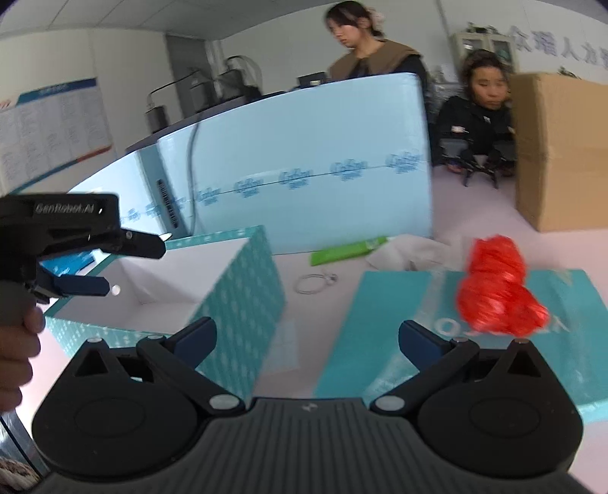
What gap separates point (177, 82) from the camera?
2.713 m

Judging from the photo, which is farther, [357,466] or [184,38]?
[184,38]

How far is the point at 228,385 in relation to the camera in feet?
0.720

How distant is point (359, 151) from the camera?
0.394 metres

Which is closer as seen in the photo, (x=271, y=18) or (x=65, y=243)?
(x=65, y=243)

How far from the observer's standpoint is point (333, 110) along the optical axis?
37.2 centimetres

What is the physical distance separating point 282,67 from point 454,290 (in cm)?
406.6

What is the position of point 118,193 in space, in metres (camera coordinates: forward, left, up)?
(0.555, 0.449, 0.139)

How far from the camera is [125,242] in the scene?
5.57 inches

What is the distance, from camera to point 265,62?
3.348m

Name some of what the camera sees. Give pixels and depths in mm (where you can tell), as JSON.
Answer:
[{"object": "tall light-blue carton", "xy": [304, 189], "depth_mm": 441}, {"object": "wire ring", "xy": [315, 283]}, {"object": "green packet", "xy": [345, 250], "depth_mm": 457}, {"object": "flat teal lid", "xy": [374, 329], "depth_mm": 261}, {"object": "brown cardboard box", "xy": [562, 151]}]

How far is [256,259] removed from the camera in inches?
12.57

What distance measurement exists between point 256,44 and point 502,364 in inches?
175.12

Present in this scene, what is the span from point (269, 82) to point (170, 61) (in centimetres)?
146.0

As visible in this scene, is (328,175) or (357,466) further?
(328,175)

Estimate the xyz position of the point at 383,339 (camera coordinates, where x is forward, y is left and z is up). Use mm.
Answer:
(246, -70, -81)

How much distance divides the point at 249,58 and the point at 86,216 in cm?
434.7

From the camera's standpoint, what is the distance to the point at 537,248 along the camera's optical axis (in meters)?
0.338
